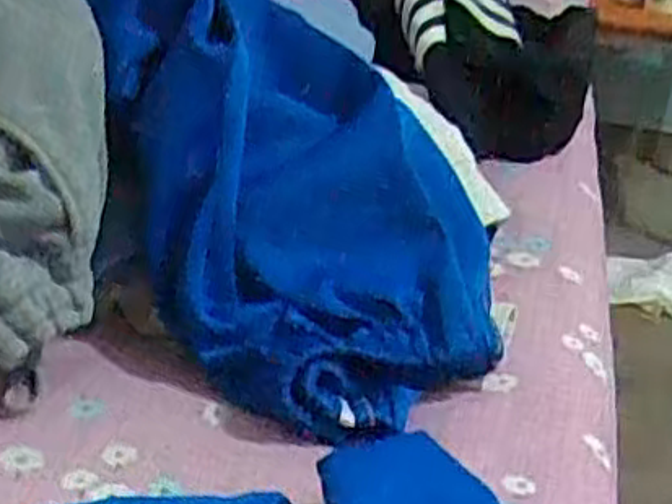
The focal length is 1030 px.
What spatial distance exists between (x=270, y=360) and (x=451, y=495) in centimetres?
17.4

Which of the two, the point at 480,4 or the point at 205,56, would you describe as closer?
the point at 205,56

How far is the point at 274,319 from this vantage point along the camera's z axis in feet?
2.127

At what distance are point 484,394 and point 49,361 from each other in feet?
0.925

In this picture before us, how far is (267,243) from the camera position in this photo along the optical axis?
650mm

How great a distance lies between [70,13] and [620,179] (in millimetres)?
1726

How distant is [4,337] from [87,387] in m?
0.079

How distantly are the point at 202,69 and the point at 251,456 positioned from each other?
24.7cm

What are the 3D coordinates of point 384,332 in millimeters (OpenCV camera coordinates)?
(31, 52, 659)

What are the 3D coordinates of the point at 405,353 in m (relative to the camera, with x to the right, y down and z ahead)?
(0.045, 0.065, 0.658)

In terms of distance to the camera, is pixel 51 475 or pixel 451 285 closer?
pixel 51 475

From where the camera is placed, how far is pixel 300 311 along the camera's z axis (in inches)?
25.72

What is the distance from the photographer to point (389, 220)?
667 mm

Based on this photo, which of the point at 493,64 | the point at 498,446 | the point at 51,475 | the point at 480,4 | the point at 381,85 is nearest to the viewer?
the point at 51,475

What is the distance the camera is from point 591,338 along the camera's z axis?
0.763 m

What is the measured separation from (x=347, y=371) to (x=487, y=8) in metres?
0.496

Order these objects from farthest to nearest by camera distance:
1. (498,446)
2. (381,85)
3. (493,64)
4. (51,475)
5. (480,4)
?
(493,64) > (480,4) > (381,85) > (498,446) > (51,475)

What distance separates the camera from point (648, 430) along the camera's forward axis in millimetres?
1466

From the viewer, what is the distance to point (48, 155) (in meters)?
0.590

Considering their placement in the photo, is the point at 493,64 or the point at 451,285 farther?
the point at 493,64

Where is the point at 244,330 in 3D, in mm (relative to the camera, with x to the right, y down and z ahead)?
(-57, 49, 644)

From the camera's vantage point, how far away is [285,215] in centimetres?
65.4

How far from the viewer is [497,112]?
1254 mm
